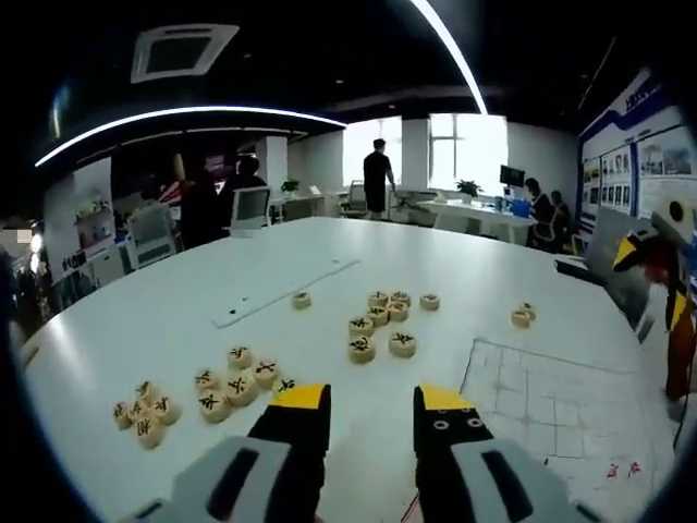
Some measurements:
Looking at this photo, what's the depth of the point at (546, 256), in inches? 21.0 inches.
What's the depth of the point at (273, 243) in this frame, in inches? 24.7 inches.
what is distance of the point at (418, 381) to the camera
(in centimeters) 18.2 centimeters.
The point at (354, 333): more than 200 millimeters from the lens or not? Yes.
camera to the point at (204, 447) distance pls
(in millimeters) 104 millimeters.
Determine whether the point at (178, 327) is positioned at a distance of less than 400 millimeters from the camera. Yes.
